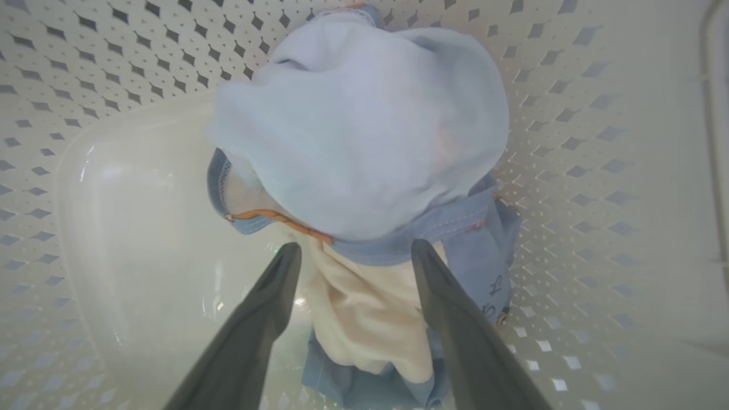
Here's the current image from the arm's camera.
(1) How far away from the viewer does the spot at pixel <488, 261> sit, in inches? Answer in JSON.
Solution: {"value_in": 4.4}
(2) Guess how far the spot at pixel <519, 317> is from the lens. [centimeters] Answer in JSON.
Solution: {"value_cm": 21.9}
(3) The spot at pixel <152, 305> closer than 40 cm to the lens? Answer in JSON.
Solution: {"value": true}
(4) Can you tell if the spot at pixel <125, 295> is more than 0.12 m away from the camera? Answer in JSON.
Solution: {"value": true}
